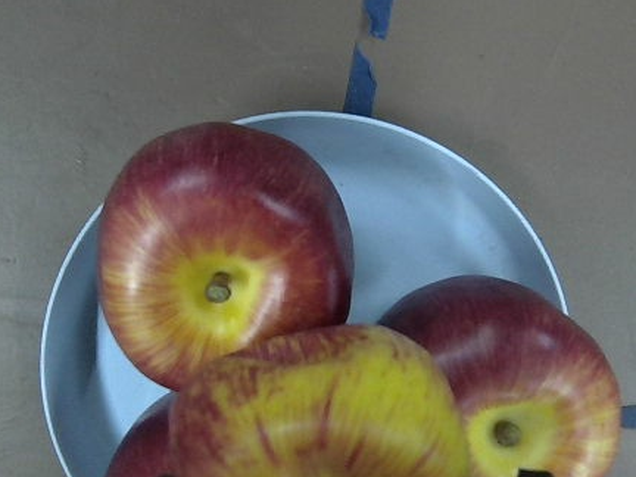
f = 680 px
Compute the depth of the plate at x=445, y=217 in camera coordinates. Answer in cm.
It's about 23.9 centimetres away.
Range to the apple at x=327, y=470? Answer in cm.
That's 12.8 centimetres.
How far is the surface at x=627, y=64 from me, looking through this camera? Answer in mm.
I'd estimate 238 millimetres.
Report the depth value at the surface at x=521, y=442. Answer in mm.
The camera is 186 millimetres from the surface at x=521, y=442.
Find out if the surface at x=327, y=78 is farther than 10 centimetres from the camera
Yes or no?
Yes
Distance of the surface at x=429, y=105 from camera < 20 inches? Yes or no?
Yes
